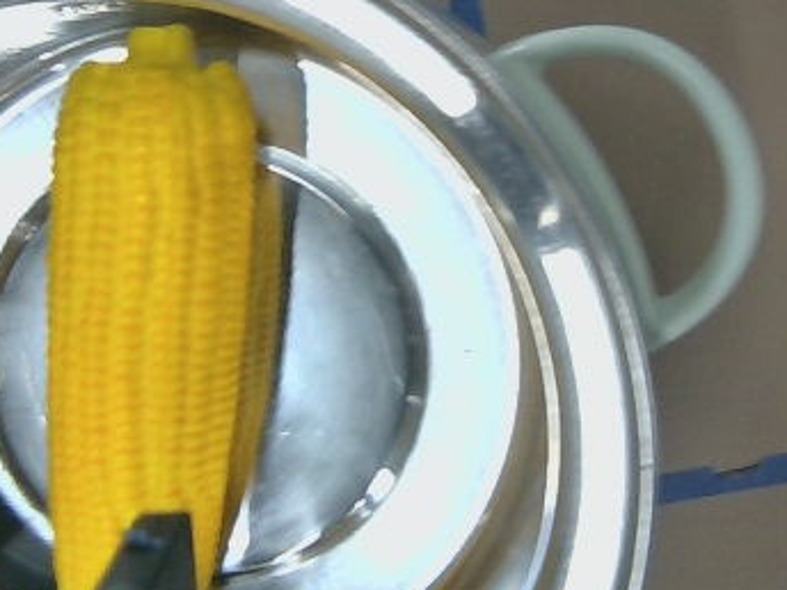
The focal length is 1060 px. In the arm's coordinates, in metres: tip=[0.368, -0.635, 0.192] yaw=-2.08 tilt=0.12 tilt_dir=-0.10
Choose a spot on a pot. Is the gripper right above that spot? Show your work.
Pot: pixel (444, 522)
Going straight down, the gripper lands at: (505, 366)
Offset right in the image ≈ -0.018 m
Offset up in the image ≈ -0.044 m
Image right, in the arm's axes = (cos(yaw), sin(yaw)) = (cos(-2.08), sin(-2.08)) = (-0.487, -0.873)
Image up, in the arm's axes = (-sin(yaw), cos(yaw)) = (0.873, -0.487)
Move = offset right × image right + offset up × image up = -0.018 × (-0.487, -0.873) + (-0.044) × (0.873, -0.487) = (-0.030, 0.037) m
New position = tip + move = (0.368, -0.635) + (-0.030, 0.037) = (0.338, -0.598) m
Length of the move = √((-0.030)² + 0.037²) = 0.048 m
Lined up (within 0.02 m)? 0.048 ≥ 0.02, so no
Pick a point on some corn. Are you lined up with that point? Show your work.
Corn: pixel (161, 296)
Going straight down, the gripper lands at: (505, 366)
Offset right in the image ≈ -0.084 m
Offset up in the image ≈ 0.025 m
Image right, in the arm's axes = (cos(yaw), sin(yaw)) = (cos(-2.08), sin(-2.08)) = (-0.487, -0.873)
Image up, in the arm's axes = (-sin(yaw), cos(yaw)) = (0.873, -0.487)
Move = offset right × image right + offset up × image up = -0.084 × (-0.487, -0.873) + 0.025 × (0.873, -0.487) = (0.063, 0.061) m
New position = tip + move = (0.368, -0.635) + (0.063, 0.061) = (0.431, -0.574) m
Length of the move = √(0.063² + 0.061²) = 0.088 m
Lined up (within 0.02 m)? 0.088 ≥ 0.02, so no
